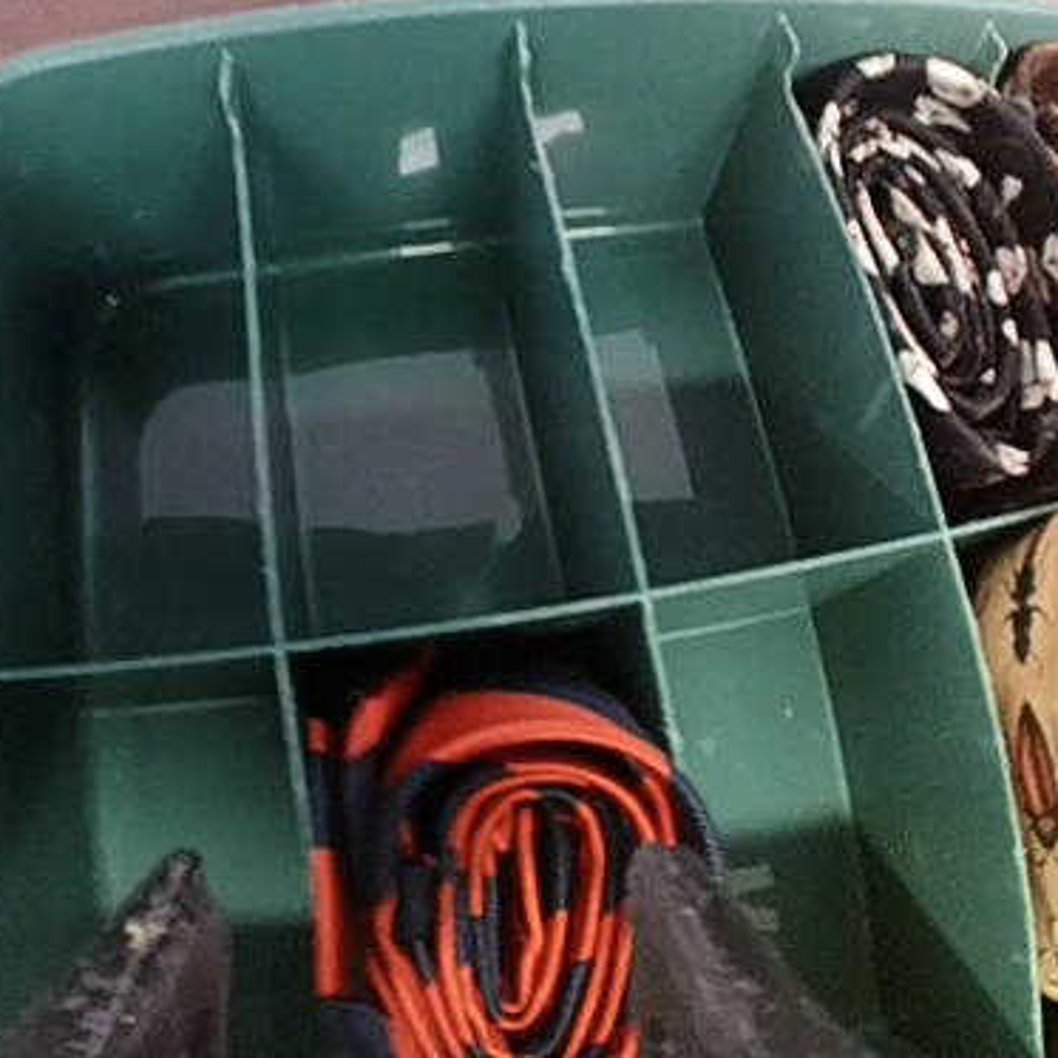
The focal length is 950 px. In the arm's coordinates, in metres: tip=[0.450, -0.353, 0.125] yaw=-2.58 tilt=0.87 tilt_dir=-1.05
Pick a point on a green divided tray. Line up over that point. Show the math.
Green divided tray: pixel (336, 333)
Going straight down, the gripper lands at: (413, 867)
Gap right in the image ≈ -0.018 m
Gap up in the image ≈ 0.125 m
Image right, in the arm's axes = (cos(yaw), sin(yaw)) = (cos(-2.58), sin(-2.58)) = (-0.846, -0.533)
Image up, in the arm's axes = (-sin(yaw), cos(yaw)) = (0.533, -0.846)
Move = gap right × image right + gap up × image up = -0.018 × (-0.846, -0.533) + 0.125 × (0.533, -0.846) = (0.082, -0.096) m
Goal = tip + move = (0.450, -0.353) + (0.082, -0.096) = (0.532, -0.449) m
Length of the move = √(0.082² + (-0.096)²) = 0.126 m
Already lined up (within 0.02 m)? 0.126 ≥ 0.02, so no
